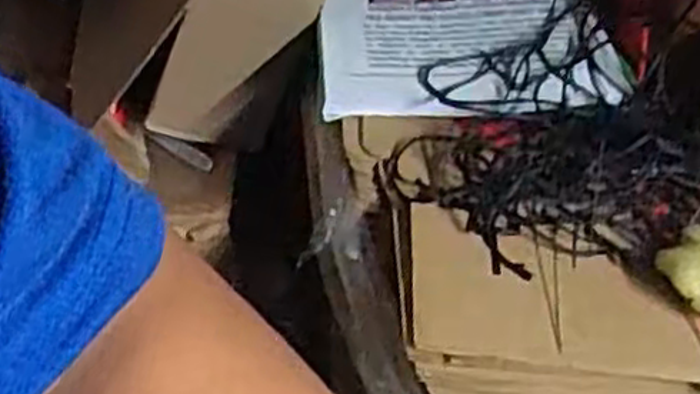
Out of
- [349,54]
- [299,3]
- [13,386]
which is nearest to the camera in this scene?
[13,386]

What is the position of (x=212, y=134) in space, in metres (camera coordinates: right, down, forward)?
(-0.083, -0.038, 0.600)

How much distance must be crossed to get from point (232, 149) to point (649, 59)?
243 mm

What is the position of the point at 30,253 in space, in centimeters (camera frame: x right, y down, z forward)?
(-6.9, 1.2, 21.4)

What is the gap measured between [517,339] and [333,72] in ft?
0.572

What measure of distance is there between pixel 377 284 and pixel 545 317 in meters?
0.076

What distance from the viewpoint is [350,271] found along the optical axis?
452 millimetres

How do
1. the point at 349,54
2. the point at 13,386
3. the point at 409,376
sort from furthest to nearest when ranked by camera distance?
the point at 349,54, the point at 409,376, the point at 13,386

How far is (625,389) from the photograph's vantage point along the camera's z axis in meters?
0.414

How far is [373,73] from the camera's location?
20.23 inches

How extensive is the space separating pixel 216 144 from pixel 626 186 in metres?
0.249

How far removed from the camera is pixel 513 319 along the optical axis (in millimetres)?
415

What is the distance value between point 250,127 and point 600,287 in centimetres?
23.7

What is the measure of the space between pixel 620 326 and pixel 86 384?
26.2 centimetres

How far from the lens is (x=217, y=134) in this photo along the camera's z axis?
598mm

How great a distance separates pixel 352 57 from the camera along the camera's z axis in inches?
20.49

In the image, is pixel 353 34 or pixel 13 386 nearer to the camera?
pixel 13 386

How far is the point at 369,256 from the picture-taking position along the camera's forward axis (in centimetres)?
46.0

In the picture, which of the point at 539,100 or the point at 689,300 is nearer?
the point at 689,300

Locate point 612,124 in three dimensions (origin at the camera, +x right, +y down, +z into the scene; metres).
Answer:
(0.126, -0.035, 0.483)

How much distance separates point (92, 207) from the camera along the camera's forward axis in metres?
0.231

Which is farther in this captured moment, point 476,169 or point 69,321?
point 476,169

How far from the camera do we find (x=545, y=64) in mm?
512
